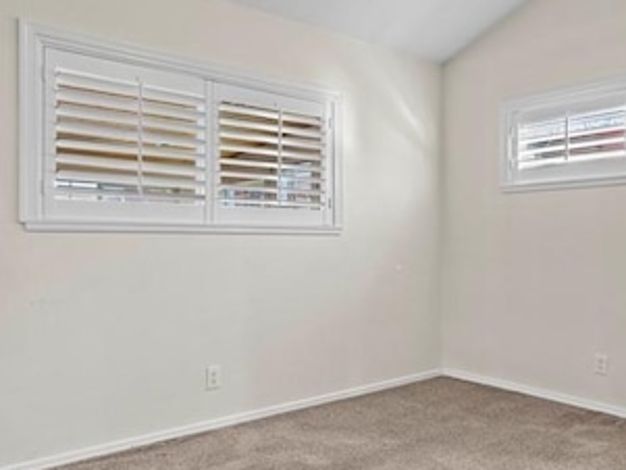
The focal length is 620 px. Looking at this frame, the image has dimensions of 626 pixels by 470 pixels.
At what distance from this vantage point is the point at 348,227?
13.2 feet

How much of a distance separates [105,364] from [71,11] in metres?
1.67

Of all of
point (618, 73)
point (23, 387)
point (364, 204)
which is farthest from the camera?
point (364, 204)

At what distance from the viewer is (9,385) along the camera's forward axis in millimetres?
2844

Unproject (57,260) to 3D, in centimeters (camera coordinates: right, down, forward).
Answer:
(-116, 12, 296)

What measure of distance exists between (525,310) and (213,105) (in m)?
2.35

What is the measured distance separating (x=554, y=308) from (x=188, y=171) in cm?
237

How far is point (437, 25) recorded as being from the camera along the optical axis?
13.3 feet

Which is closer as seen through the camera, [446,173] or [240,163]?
[240,163]

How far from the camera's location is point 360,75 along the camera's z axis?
4084 millimetres

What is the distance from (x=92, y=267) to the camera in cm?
306

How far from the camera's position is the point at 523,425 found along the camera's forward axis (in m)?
3.34

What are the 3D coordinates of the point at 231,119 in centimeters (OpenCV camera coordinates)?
(-44, -64, 351)

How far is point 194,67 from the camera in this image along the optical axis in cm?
335

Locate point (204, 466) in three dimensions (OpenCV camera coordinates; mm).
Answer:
(-479, 1050, 2860)

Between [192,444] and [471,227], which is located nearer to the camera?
[192,444]

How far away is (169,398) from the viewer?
329 cm

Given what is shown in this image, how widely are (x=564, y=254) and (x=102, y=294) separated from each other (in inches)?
105

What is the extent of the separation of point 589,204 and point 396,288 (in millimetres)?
1396

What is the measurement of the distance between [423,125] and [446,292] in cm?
124

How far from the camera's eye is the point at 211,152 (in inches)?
135

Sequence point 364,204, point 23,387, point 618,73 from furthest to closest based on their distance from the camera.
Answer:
point 364,204, point 618,73, point 23,387

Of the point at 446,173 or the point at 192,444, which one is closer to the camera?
the point at 192,444
